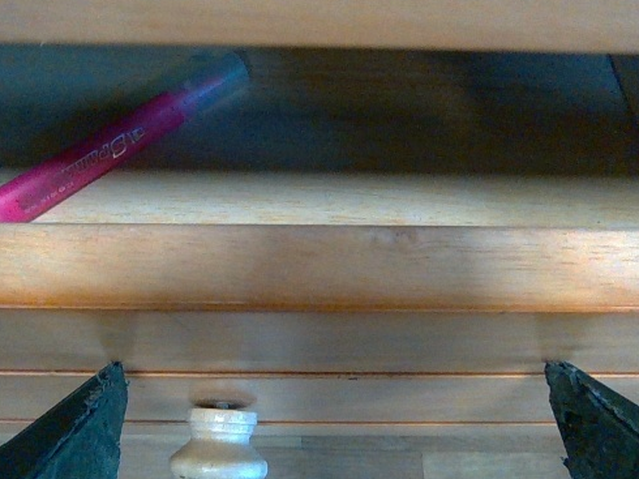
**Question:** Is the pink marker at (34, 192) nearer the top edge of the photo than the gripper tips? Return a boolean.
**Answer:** true

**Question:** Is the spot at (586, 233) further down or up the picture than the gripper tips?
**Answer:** up

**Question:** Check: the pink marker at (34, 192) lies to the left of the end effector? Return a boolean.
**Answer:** true

